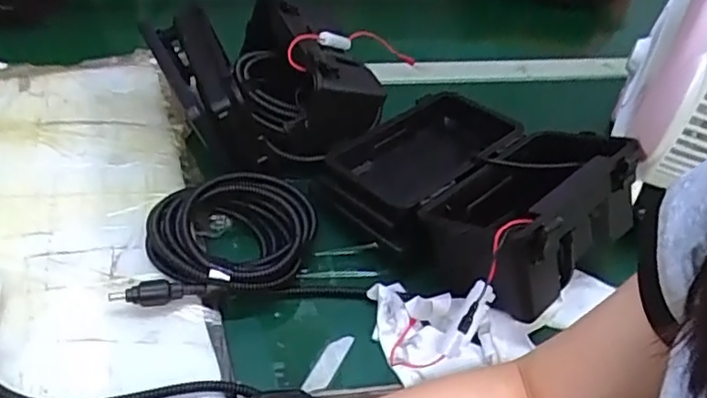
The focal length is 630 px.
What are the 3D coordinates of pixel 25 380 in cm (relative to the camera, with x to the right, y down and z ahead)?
(-21.4, 11.8, 40.7)

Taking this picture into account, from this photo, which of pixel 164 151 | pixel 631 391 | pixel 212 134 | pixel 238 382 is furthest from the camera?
pixel 164 151

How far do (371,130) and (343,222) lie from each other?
9.2 centimetres

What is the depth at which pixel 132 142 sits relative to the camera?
57.8 centimetres

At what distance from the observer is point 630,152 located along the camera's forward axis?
0.481 meters

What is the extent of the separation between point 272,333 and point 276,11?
0.997 feet

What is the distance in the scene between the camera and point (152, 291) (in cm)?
44.9

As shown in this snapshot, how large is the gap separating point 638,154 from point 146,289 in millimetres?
381

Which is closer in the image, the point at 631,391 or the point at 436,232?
the point at 631,391

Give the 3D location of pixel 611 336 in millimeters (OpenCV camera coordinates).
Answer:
(143, 76, 346)

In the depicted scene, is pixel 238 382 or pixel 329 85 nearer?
pixel 238 382

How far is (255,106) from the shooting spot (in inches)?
21.24

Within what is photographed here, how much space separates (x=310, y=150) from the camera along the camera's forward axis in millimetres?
554

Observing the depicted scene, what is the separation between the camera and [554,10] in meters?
0.912

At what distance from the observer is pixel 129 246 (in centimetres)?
49.2

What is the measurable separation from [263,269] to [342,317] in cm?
7.1

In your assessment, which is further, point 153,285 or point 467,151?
point 467,151

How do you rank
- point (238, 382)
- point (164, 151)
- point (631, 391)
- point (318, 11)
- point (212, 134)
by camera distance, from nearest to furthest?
1. point (631, 391)
2. point (238, 382)
3. point (212, 134)
4. point (164, 151)
5. point (318, 11)

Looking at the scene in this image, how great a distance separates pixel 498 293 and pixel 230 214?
23.7 cm

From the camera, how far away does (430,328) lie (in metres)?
0.462

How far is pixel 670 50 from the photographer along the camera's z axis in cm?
48.4

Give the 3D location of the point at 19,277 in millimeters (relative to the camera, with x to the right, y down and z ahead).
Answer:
(-249, 59, 466)
